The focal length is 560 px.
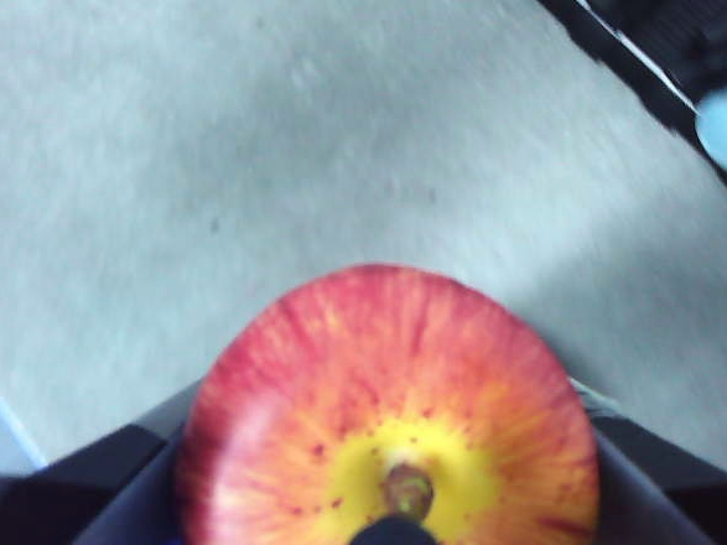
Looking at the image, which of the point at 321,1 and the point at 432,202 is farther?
the point at 321,1

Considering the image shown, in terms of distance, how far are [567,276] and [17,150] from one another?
12.51 inches

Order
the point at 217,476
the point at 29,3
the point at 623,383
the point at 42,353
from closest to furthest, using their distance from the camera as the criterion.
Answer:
the point at 217,476 → the point at 623,383 → the point at 42,353 → the point at 29,3

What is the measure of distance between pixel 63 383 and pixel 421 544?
29.3 centimetres

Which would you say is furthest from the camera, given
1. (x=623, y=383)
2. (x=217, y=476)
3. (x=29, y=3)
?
(x=29, y=3)

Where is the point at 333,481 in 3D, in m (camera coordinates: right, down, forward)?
(-0.005, 0.037, 0.101)

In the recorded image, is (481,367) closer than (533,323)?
Yes

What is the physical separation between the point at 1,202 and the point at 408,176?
233 mm

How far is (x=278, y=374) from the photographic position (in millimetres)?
102

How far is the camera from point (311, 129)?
31.2 cm

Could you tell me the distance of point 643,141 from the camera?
0.946 ft

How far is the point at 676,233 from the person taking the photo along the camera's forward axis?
0.922 ft

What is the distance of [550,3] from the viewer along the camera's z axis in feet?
0.977

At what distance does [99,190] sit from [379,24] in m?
0.184

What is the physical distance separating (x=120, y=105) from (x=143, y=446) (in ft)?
0.901

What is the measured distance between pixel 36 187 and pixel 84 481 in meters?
0.287

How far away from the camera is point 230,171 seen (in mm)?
314

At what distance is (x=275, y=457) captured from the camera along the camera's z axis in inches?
3.97

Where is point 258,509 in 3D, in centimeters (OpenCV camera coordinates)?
(-1.9, 4.2, 10.1)

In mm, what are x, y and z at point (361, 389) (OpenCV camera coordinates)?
(0, 21, 101)

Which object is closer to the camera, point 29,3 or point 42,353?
point 42,353

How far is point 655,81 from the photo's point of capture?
275 millimetres

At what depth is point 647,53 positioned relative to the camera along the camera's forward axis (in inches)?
10.73
